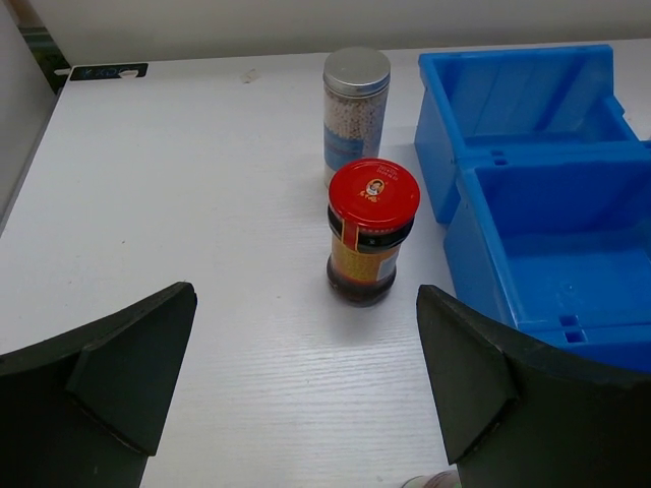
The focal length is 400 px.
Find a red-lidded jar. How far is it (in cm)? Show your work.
Location: (372, 230)
Edge pixels: (329, 226), (411, 227)
Size in pixels = sqrt((411 - 329)^2 + (227 - 226)^2) = 82 px
Actual size: about 5.9 cm
Depth = focal length * actual size / size in pixels = 400 * 5.9 / 82 = 28.8 cm
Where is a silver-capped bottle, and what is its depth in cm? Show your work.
Location: (356, 108)
Edge pixels: (323, 116), (383, 116)
Size in pixels = 383 - 323 = 60 px
Actual size: about 5.6 cm
Depth = focal length * actual size / size in pixels = 400 * 5.6 / 60 = 37.3 cm
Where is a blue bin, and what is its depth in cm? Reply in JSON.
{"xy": [530, 173], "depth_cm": 33.8}
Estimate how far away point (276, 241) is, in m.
0.426
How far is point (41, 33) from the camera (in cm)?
58.5
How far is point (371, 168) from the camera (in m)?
0.299
